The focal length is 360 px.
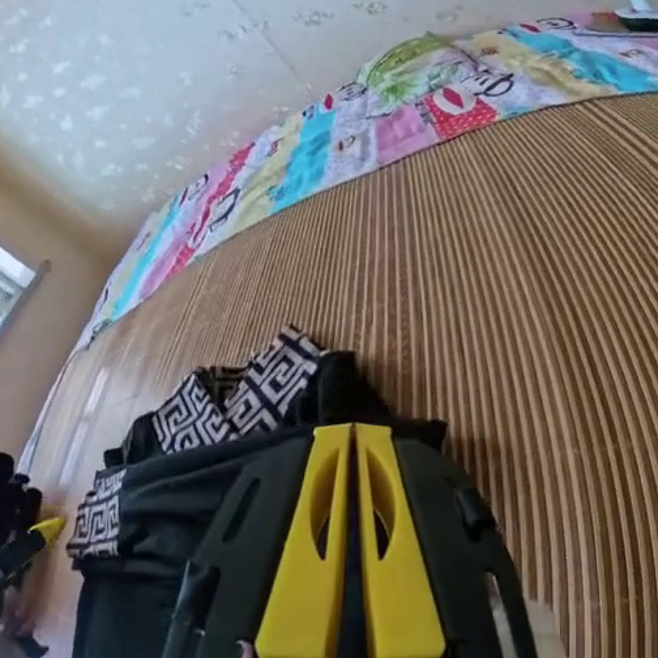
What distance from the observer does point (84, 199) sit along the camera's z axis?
149.2 centimetres

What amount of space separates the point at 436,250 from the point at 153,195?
4.980ft

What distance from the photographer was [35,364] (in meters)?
1.288

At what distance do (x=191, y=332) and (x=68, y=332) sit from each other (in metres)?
1.299

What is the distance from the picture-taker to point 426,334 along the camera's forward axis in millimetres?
305

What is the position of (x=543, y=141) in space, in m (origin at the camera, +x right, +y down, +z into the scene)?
(0.264, -0.259, 0.406)

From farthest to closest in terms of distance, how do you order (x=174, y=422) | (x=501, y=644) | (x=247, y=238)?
1. (x=247, y=238)
2. (x=174, y=422)
3. (x=501, y=644)

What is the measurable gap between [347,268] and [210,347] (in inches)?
8.56

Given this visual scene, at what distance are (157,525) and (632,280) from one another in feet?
1.555

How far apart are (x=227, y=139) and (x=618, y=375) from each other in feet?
4.796

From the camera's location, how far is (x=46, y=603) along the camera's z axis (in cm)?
38.5

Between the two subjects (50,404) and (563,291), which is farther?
(50,404)

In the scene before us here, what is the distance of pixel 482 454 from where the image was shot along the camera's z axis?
8.30 inches

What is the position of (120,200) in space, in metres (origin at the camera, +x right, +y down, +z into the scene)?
(-0.925, -0.632, 1.515)

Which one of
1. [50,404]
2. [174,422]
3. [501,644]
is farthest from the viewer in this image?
[50,404]

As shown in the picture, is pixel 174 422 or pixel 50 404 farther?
pixel 50 404

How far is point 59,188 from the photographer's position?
1439 mm

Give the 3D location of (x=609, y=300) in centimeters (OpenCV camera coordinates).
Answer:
(20.6, -3.5, 23.1)

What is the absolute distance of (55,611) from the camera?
1.178ft

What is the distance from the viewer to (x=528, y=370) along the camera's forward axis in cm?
23.3

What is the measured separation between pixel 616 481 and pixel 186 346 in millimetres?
554

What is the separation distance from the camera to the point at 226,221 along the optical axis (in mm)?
824

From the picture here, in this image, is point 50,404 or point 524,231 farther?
point 50,404
